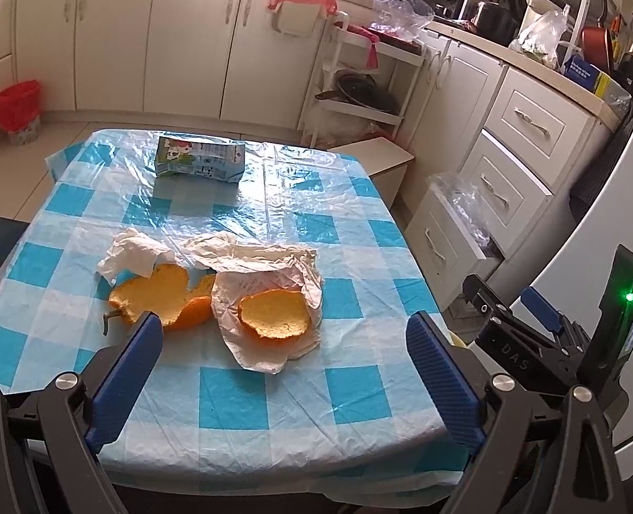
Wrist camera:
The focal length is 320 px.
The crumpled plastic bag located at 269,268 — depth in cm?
31.5

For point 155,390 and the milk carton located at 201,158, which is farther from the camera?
milk carton located at 201,158

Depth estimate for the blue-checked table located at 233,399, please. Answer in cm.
24.0

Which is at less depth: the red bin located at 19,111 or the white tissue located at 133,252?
white tissue

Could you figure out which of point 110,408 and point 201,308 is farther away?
point 201,308

